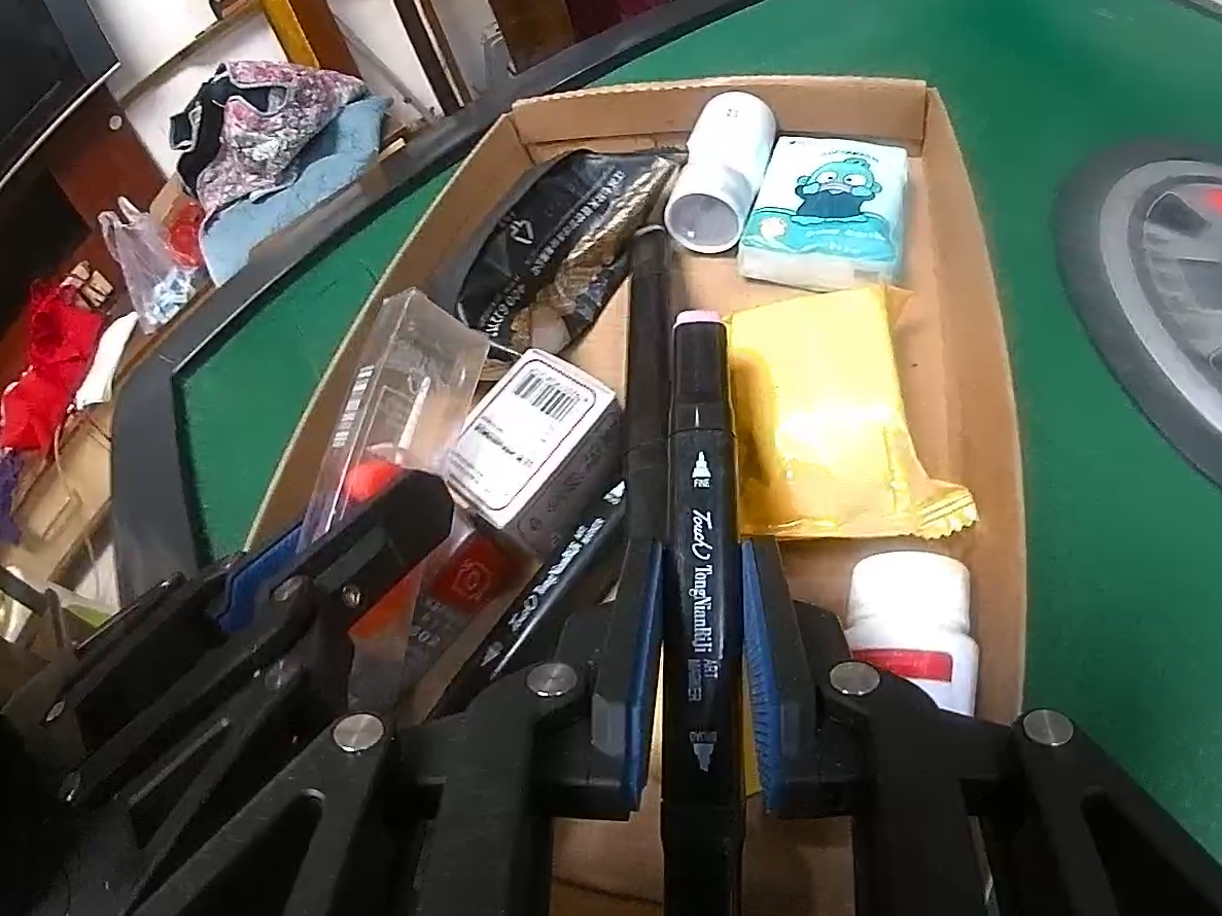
[request] Which side of the black pouch is the tissue pack on, left or right?
A) right
B) left
[reply] A
[request] Pushing the yellow packet located at (832, 413) over toward the black pouch: right or left, camera view?
A) left
B) right
[reply] A
[request] If you set aside whichever of the white bottle located at (909, 615) and the white tube is farther from the camera, is the white bottle located at (909, 615) what remains?
A) no
B) yes
[reply] B
[request] In a left-to-right mirrored copy of this picture, which half holds the tissue pack: left or right?
A) left
B) right
[reply] A
[request] To make 'the white tube is ___ the camera than the white bottle located at (909, 615)' false, which would you put in the blank, closer to or farther from?
A) farther from
B) closer to
[reply] B
[request] For the part of the tray located at (977, 301) to be deleted by the crop, which half of the frame should be trimmed off, right or left?
A) left
B) right
[reply] B
